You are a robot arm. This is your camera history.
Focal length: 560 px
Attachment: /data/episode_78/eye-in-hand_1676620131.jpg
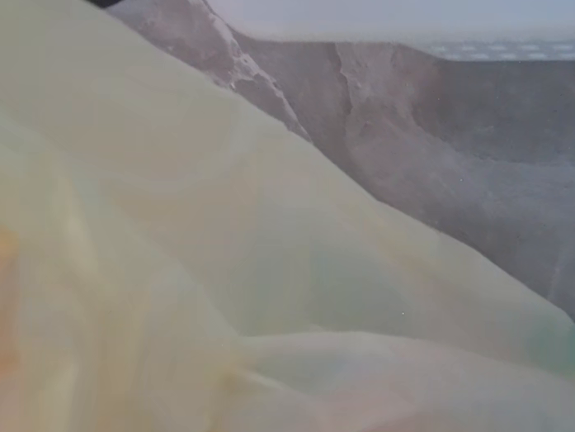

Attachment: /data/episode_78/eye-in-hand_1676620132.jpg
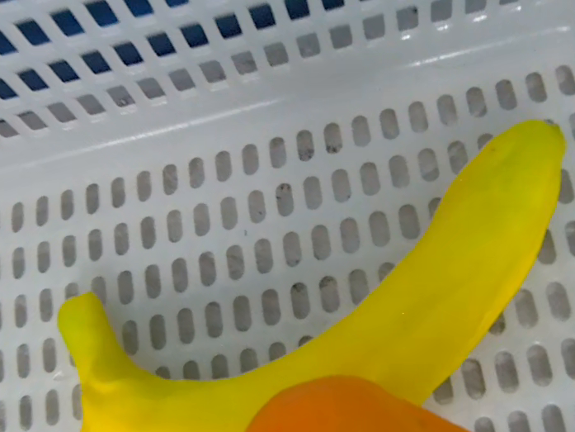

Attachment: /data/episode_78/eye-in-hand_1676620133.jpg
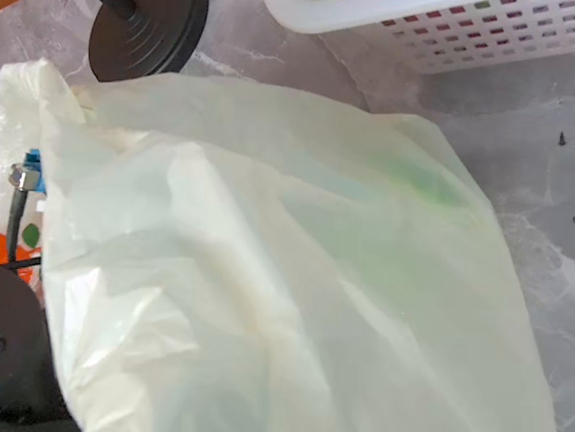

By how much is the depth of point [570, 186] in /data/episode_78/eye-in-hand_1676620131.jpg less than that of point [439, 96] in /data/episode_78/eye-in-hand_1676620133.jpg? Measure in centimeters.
12.0 cm
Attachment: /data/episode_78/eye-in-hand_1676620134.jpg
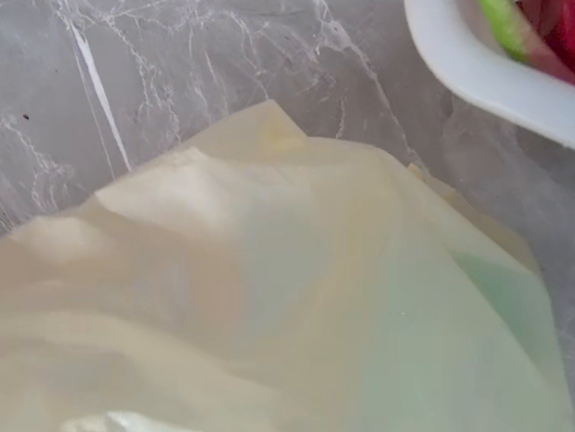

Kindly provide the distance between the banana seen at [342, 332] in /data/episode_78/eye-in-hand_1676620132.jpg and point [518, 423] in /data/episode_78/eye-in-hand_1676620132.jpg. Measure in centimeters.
6.1 cm
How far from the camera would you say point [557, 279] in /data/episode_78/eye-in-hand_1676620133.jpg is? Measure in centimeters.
25.0 cm
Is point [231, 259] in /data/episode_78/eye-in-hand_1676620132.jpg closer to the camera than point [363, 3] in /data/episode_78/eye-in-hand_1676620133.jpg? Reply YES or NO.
YES
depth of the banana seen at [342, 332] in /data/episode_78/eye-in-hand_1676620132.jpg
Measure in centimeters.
13.7 cm
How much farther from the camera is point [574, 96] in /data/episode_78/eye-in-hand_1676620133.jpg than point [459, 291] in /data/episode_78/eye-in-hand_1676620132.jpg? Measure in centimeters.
14.0 cm
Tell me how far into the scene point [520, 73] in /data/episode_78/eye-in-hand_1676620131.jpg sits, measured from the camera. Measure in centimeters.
21.4 cm
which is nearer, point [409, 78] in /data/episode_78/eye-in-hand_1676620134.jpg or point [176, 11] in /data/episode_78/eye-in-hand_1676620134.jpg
Point [409, 78] in /data/episode_78/eye-in-hand_1676620134.jpg
